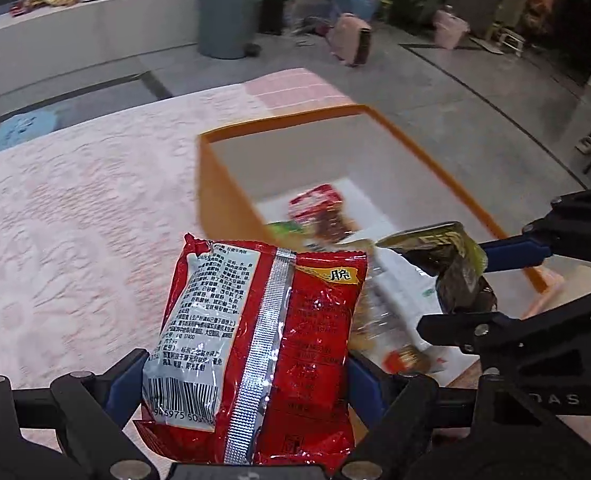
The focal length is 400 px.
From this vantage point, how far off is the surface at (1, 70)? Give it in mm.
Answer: About 1161 mm.
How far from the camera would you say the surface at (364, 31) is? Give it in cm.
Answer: About 162.9 cm.
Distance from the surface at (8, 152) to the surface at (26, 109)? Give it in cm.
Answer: About 104.1 cm.
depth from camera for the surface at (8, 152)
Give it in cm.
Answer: About 45.3 cm.
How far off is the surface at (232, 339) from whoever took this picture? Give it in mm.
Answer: About 128 mm.
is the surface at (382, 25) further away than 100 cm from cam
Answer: Yes.
